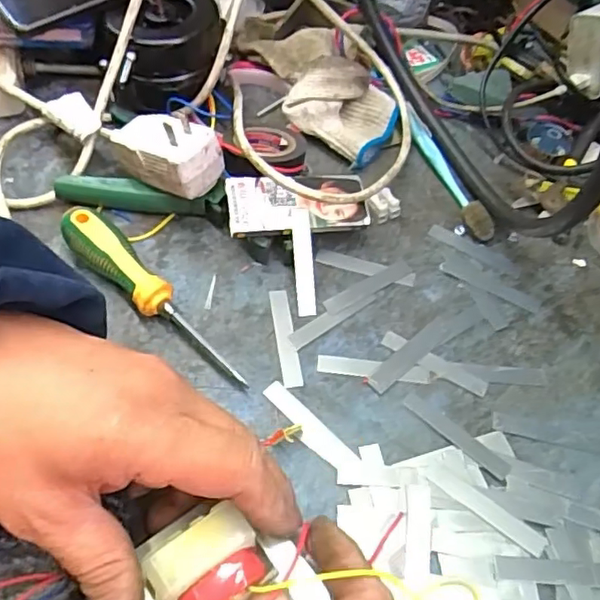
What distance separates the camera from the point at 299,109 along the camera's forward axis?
445 mm

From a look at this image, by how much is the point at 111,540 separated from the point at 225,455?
5.8 centimetres

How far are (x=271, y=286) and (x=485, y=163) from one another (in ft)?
0.651

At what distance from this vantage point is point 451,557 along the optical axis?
29.9 centimetres

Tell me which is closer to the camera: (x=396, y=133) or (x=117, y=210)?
(x=117, y=210)

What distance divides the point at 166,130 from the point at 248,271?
99 mm

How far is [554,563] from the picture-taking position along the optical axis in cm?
29.9

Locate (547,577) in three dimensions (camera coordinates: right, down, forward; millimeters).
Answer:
(120, 135, 295)

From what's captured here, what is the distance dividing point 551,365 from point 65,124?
35.0 centimetres

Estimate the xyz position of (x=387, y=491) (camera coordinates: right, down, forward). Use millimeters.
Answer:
(45, 100, 316)

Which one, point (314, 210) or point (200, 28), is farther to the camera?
point (200, 28)

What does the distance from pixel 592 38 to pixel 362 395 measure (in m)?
0.297

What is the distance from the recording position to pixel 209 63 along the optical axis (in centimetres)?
44.1

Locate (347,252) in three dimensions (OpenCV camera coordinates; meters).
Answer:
(0.032, -0.032, 0.406)

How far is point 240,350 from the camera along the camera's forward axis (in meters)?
0.357

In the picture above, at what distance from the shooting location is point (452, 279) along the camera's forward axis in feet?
1.306

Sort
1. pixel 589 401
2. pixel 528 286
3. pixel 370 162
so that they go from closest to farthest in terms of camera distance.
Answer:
1. pixel 589 401
2. pixel 528 286
3. pixel 370 162

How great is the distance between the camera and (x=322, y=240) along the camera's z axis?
408mm

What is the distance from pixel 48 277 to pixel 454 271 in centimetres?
25.5

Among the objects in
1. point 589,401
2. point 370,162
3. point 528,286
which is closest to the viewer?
point 589,401

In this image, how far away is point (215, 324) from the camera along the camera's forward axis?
369mm

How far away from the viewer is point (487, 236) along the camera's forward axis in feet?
1.357
